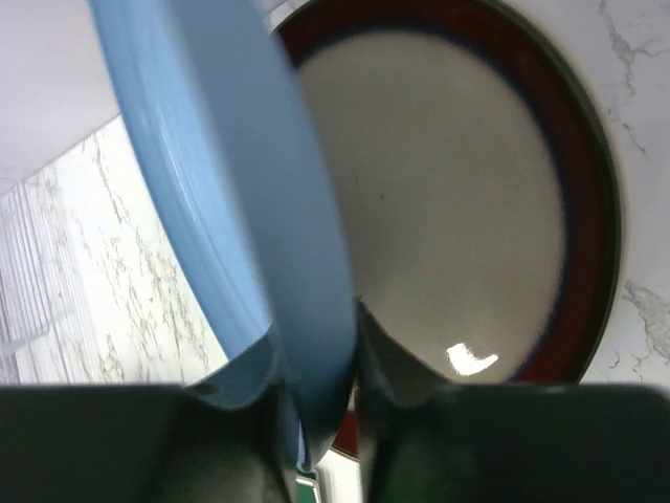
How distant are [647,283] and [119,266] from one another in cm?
44.3

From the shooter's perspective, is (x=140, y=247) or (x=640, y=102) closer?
(x=640, y=102)

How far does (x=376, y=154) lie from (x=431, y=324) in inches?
3.36

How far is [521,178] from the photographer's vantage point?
0.161m

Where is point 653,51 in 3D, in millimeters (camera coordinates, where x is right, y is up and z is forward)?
(115, 72, 145)

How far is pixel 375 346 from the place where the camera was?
9.8cm

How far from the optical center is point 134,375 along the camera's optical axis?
0.441 m

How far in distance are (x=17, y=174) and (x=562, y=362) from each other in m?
0.673

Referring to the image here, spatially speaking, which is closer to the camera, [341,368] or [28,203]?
[341,368]

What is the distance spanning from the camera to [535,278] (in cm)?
15.6

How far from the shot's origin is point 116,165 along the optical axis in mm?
409

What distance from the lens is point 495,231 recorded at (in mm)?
171

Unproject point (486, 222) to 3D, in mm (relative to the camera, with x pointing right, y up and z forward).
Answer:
(65, 13, 173)

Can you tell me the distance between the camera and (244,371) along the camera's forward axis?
84 millimetres

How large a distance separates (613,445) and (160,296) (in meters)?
0.399

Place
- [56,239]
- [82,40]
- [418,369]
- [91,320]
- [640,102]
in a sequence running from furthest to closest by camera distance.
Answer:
[56,239], [91,320], [82,40], [640,102], [418,369]

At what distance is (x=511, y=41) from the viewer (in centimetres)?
15.4
